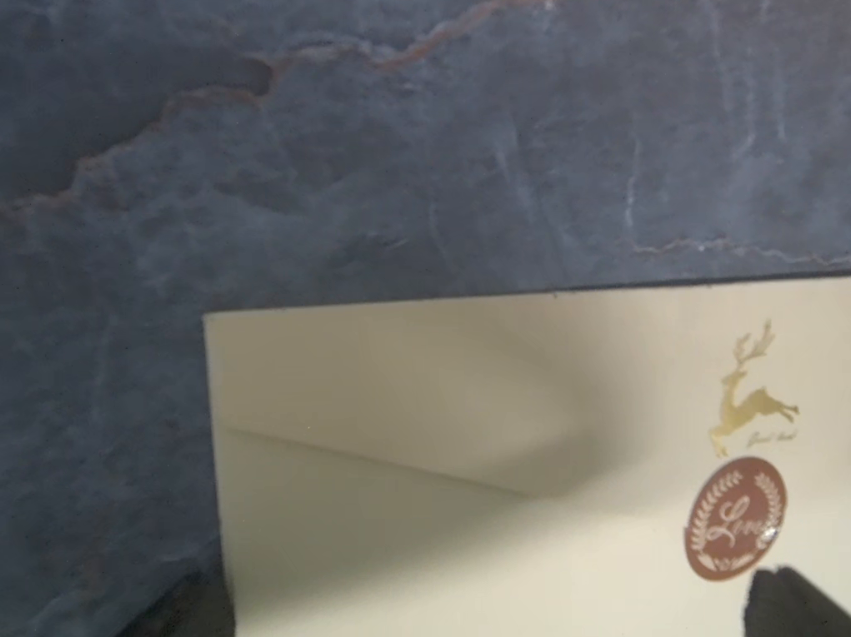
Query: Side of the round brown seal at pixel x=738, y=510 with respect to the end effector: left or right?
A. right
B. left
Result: A
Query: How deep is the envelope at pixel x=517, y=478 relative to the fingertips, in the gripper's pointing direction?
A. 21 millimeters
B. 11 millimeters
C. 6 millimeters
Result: A
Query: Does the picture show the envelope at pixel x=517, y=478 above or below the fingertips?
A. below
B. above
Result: B
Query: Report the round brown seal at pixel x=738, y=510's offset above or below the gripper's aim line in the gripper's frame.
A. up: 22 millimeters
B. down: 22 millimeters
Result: B
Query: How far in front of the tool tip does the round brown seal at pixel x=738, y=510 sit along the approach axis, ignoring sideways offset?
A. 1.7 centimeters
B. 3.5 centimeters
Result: B
